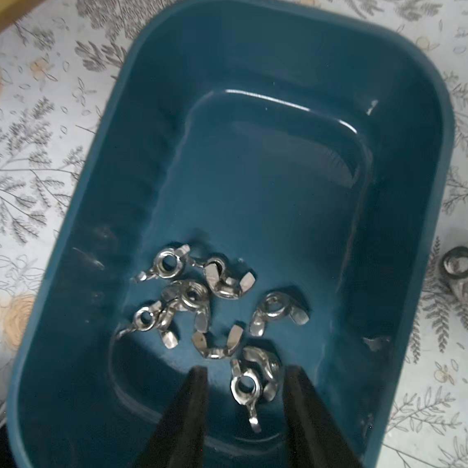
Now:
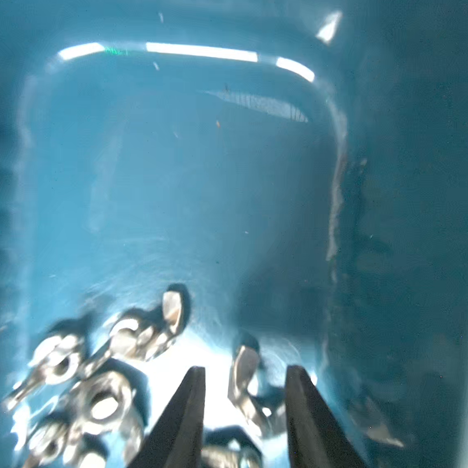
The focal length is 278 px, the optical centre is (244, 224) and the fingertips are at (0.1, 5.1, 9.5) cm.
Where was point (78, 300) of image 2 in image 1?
[187, 232]
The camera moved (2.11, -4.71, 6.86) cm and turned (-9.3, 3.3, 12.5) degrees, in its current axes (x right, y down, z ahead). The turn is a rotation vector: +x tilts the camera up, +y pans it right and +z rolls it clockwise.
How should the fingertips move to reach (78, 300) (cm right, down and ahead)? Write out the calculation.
Match in image 1: (187, 232)
Lens distortion: small
With the camera's turn undone = (187, 232) rotated by (9.3, -3.3, -12.5) degrees = (168, 201)
Parallax in y = 201 − 300 = -99 px
Pixels from centre = 201 − 224 = -23 px
Depth = (focal length × move down − pixels from centre × move ahead) ÷ parallax = (278 × (-4.71) − (-23) × 6.86) ÷ (-99) = (-1309.38 − (-157.78)) ÷ (-99) = -1151.6 ÷ (-99) = 11.6 cm
Right of the camera ≈ -7.0 cm
Down from the camera ≈ 3.0 cm
Offset = (right, down, depth) − fingertips = (-7.0, 3.0, 11.6) − (0.1, 5.1, 9.5) = (-7.1, -2.1, 2.1) cm
Would the fingertips close on that exact spot? no
